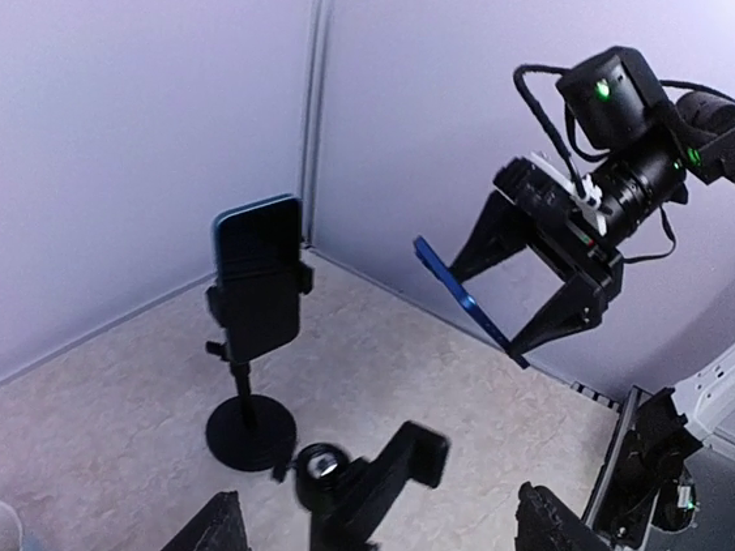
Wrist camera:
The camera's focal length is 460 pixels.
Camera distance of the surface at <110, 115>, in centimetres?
55.5

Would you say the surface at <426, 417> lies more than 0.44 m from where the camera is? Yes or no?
yes

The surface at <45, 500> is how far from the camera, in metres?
0.395

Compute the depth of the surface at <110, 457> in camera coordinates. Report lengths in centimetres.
46.8

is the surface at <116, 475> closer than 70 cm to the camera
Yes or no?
yes

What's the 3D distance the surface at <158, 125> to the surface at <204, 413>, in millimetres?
424

